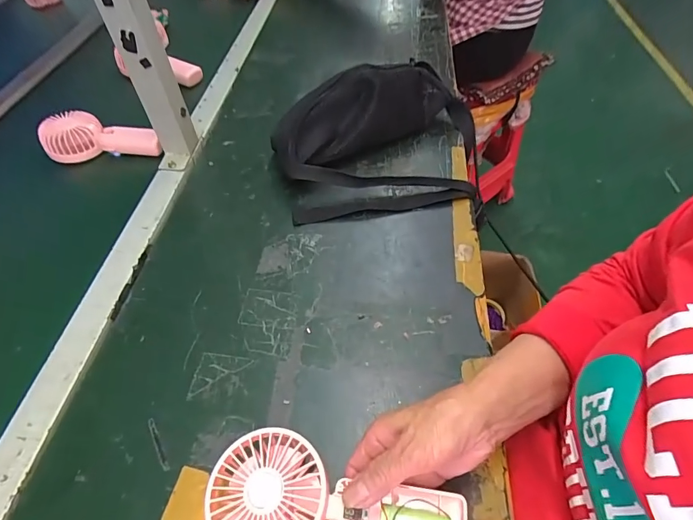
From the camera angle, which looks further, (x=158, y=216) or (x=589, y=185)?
(x=589, y=185)

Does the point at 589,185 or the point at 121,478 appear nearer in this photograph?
the point at 121,478

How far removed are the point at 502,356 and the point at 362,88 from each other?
387mm

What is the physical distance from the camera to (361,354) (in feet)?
1.28

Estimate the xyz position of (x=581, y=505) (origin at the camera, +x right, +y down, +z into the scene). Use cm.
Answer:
(14.9, 15.7, 25.5)

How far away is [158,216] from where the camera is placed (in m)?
0.50

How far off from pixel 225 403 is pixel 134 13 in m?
0.42

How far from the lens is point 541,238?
1.37m

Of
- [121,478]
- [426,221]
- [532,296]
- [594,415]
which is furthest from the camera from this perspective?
[532,296]

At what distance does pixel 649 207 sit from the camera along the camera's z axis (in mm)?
1349

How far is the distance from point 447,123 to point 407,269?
0.960 feet

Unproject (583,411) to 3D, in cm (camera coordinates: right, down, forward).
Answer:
(15.0, 9.6, 25.6)

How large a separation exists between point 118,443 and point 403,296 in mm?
306

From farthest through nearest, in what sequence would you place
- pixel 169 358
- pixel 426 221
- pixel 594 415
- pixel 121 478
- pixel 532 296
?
pixel 532 296 → pixel 426 221 → pixel 169 358 → pixel 121 478 → pixel 594 415

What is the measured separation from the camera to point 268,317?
42.0cm

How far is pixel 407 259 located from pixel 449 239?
5.9 cm

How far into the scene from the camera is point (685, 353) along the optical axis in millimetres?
205

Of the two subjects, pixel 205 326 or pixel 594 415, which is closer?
pixel 594 415

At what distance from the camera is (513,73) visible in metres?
1.05

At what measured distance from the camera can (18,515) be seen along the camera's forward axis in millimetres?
310

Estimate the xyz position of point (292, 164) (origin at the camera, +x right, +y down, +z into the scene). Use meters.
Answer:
(-0.070, -0.123, 0.508)

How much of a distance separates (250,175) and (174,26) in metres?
0.82

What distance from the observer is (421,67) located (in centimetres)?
57.5
